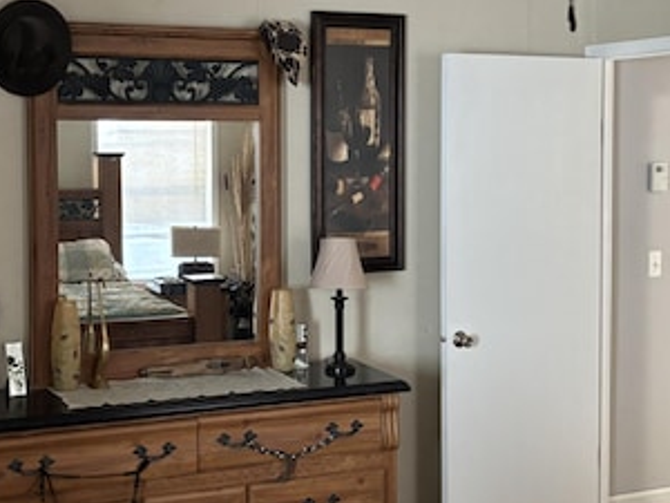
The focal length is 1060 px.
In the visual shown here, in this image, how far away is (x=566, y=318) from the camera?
4492 mm

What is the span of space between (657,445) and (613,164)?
1.34 metres

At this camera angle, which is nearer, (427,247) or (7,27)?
(7,27)

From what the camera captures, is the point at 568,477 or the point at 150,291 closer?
the point at 150,291

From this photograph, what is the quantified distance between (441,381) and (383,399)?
581mm

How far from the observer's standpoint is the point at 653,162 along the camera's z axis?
5026mm

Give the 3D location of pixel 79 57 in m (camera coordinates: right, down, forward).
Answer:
(-0.89, -0.68, 3.60)

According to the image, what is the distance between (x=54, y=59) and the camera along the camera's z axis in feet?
11.6

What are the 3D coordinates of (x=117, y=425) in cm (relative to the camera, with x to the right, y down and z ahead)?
(-70, 56, 337)

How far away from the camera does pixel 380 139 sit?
422 cm

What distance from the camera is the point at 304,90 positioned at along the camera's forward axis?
13.3 ft

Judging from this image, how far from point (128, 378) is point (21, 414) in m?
0.57

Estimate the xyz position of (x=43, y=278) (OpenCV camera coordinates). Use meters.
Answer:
(-1.01, 0.09, 3.60)

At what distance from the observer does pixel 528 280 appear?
4394mm

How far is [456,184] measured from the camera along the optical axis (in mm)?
4198

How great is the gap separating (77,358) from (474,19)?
2134 millimetres

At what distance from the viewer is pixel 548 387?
4468mm

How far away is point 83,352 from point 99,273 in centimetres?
28

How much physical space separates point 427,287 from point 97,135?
1.53m

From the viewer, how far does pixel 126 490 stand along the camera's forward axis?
11.2 feet
